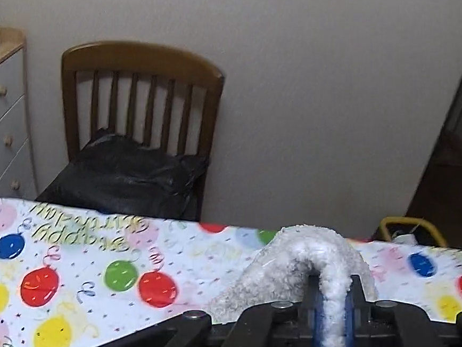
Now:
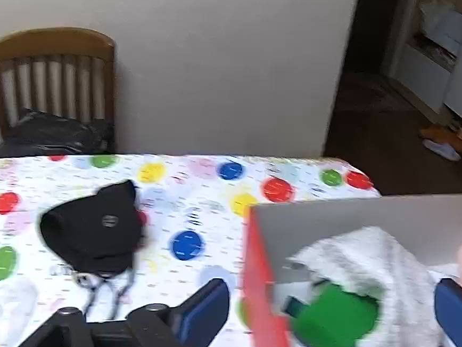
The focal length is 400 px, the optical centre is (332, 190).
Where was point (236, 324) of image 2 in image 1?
out of view
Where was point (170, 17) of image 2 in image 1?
[282, 55]
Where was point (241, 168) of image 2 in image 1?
[430, 262]
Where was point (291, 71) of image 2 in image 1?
[394, 128]
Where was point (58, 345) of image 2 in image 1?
on the gripper
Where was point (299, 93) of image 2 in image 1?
[397, 150]
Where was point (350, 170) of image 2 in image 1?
out of view
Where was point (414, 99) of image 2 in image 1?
out of view
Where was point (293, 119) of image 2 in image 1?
[386, 176]
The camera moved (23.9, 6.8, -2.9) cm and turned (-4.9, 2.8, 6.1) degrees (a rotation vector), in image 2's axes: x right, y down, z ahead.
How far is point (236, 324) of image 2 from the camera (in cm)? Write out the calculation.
In image 1: out of view, so can't triangulate
Depth by eye ≈ 35.4 cm
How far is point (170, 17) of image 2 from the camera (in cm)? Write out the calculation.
In image 1: (282, 55)
Lens distortion: too large to triangulate
Depth by eye ≈ 99.8 cm
